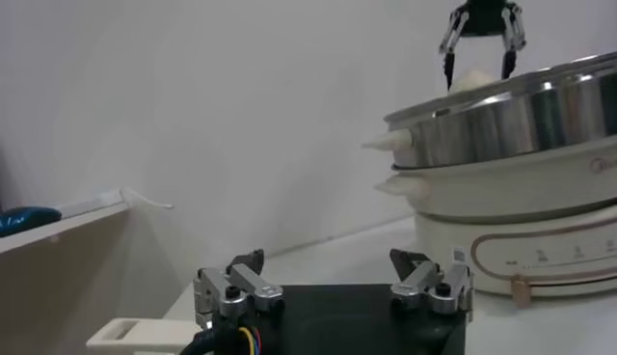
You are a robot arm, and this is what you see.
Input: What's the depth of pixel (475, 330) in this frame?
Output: The camera is 31.5 centimetres from pixel (475, 330).
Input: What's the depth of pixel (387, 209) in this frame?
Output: The camera is 74.3 centimetres from pixel (387, 209).
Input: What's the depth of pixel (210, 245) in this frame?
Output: The camera is 74.4 centimetres from pixel (210, 245).
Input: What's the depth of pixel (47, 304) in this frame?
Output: The camera is 75.3 centimetres from pixel (47, 304).
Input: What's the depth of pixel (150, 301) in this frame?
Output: The camera is 76.0 centimetres from pixel (150, 301).
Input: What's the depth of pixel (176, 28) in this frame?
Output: The camera is 67.8 centimetres from pixel (176, 28).
